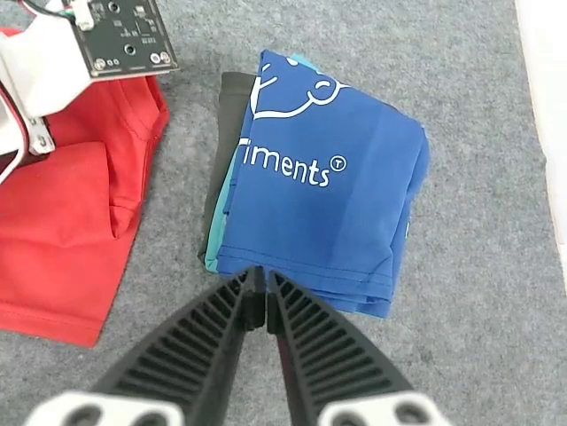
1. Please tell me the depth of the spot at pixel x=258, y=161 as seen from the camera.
The spot at pixel x=258, y=161 lies at roughly 27.6 centimetres from the camera.
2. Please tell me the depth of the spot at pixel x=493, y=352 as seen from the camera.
The spot at pixel x=493, y=352 lies at roughly 39.2 centimetres from the camera.
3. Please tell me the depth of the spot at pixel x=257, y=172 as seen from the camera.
The spot at pixel x=257, y=172 lies at roughly 27.6 centimetres from the camera.
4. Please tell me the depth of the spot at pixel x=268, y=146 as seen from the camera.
The spot at pixel x=268, y=146 lies at roughly 27.9 centimetres from the camera.
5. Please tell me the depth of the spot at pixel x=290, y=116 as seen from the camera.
The spot at pixel x=290, y=116 lies at roughly 28.6 centimetres from the camera.
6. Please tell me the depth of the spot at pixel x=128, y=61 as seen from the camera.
The spot at pixel x=128, y=61 lies at roughly 17.2 centimetres from the camera.
